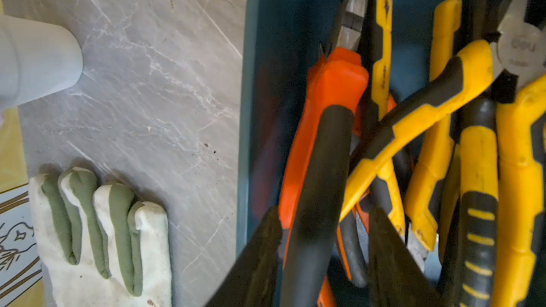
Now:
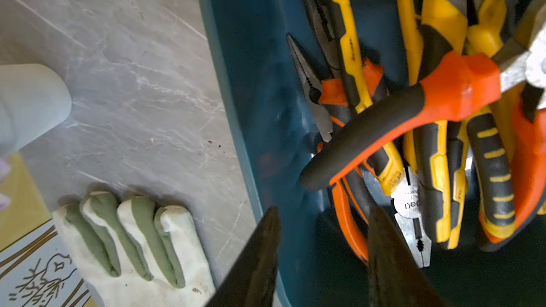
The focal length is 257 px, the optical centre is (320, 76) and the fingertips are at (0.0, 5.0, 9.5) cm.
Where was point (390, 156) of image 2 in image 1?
[394, 206]
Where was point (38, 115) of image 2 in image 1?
[46, 75]
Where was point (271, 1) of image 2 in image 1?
[311, 16]
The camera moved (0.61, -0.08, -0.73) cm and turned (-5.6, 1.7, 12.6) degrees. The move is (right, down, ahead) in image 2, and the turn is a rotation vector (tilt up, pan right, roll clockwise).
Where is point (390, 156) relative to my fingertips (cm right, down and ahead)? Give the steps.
Same point in image 1: (394, 206)
Lens distortion: small
Corrected for the turn = (394, 206) rotated by (5.6, -1.7, -12.6) degrees = (406, 158)
Shift in x = 406 - 390 = 16 px
Pixels from centre = 406 - 320 = 86 px
Depth = (focal length × move right - pixels from centre × move ahead) / shift = (257 × 0.61 - 86 × (-0.73)) / 16 = (156.77 - (-62.78)) / 16 = 219.55 / 16 = 13.7 cm
Right of the camera ≈ 3.8 cm
Down from the camera ≈ 4.1 cm
Offset = (right, down, depth) - fingertips = (3.8, 4.1, 13.7) - (0.0, 5.0, 9.5) = (3.8, -0.9, 4.2) cm
If I closed now, would that point be between the fingertips? no
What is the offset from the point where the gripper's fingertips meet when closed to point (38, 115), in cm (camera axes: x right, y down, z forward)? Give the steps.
Same point in image 1: (46, 75)
Lens distortion: small
Corrected for the turn = (46, 75) rotated by (5.6, -1.7, -12.6) degrees = (35, 112)
Shift in x = 35 - 38 = -3 px, too small to triangulate
Depth ≈ 18.8 cm
Right of the camera ≈ -20.7 cm
Down from the camera ≈ 2.7 cm
Offset = (right, down, depth) - fingertips = (-20.7, 2.7, 18.8) - (0.0, 5.0, 9.5) = (-20.7, -2.3, 9.3) cm
If I closed now, would that point be between the fingertips? no
